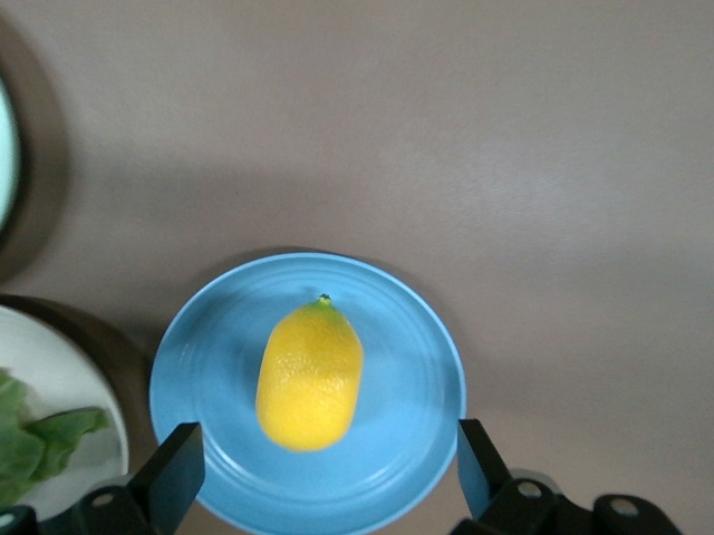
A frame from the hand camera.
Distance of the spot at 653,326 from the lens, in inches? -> approximately 11.5 in
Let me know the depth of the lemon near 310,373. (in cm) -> approximately 22.6 cm
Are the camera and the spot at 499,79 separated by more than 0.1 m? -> yes
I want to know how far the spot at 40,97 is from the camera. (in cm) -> approximately 25.6 cm
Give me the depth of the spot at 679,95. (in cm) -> approximately 26.4 cm
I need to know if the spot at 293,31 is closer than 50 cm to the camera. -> yes
